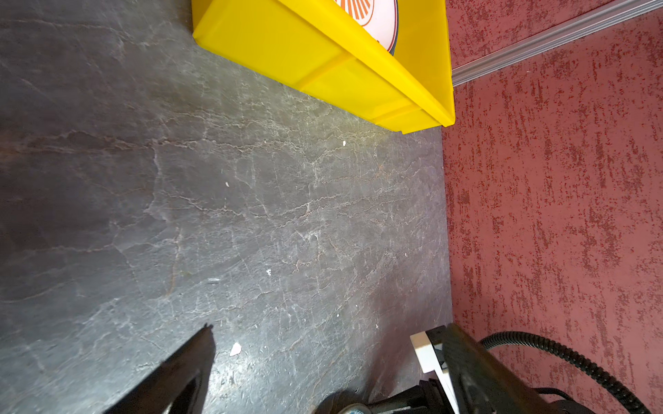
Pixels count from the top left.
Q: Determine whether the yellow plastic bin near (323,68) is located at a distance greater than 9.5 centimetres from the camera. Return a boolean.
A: True
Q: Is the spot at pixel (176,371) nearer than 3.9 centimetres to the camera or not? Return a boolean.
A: False
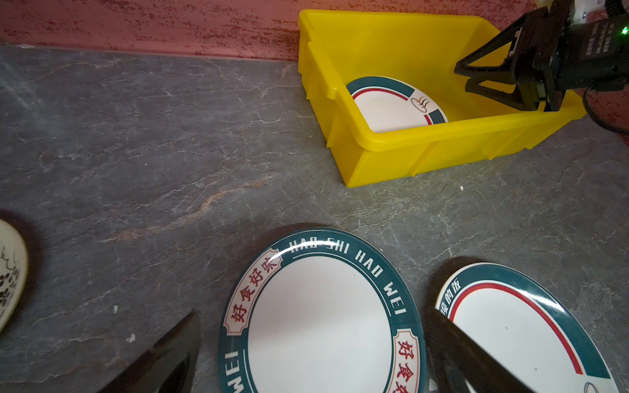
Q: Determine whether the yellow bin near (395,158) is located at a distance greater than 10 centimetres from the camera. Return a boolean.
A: True
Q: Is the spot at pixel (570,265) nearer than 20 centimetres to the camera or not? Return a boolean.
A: False
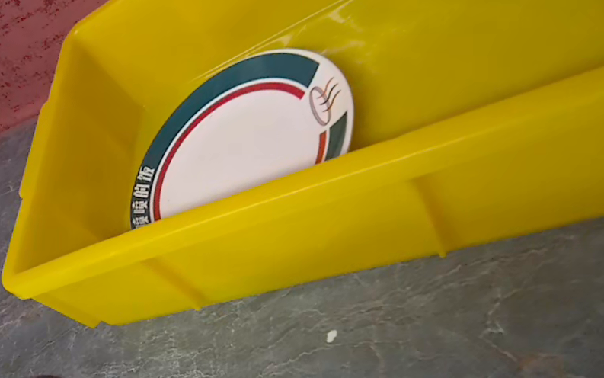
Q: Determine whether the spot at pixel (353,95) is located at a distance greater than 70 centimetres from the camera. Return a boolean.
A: False
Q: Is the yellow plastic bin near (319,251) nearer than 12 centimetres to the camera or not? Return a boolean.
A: False
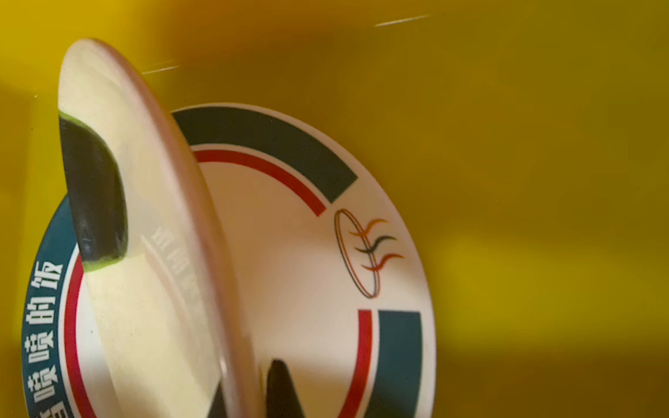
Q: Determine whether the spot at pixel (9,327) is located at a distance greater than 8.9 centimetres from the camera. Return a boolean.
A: True
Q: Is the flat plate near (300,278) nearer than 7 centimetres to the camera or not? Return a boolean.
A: False
